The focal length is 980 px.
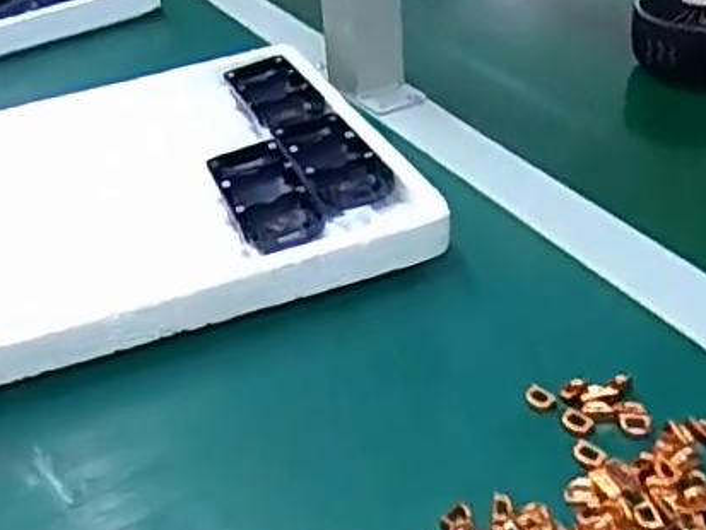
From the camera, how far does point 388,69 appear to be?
0.688 metres

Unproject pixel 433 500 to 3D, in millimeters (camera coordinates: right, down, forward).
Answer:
(29, 87, 377)

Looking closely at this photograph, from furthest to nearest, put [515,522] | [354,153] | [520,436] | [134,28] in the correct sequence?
1. [134,28]
2. [354,153]
3. [520,436]
4. [515,522]

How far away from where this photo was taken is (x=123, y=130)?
27.32 inches

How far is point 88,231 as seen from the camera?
0.739 meters

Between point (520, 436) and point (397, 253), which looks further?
point (397, 253)

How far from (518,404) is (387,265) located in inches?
4.21

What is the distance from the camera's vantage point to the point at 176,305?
1.486 ft

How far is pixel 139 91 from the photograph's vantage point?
0.677m

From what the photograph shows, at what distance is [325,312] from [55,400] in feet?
0.442

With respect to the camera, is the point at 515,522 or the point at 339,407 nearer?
the point at 515,522

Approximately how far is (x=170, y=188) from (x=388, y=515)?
420 mm

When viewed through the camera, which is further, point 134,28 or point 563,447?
point 134,28

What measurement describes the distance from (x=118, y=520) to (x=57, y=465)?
46mm

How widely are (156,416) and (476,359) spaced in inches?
5.70

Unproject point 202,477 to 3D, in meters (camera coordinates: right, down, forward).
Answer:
(-0.062, 0.086, 0.402)

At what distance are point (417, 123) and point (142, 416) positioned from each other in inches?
11.90

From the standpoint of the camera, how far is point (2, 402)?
445mm

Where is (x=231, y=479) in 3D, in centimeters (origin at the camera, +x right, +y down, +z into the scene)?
(-5.0, 8.6, 40.0)

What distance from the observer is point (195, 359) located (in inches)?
18.44

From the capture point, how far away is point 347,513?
372 millimetres

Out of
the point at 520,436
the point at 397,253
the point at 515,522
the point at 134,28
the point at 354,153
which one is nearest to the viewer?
the point at 515,522

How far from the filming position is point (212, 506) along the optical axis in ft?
1.275
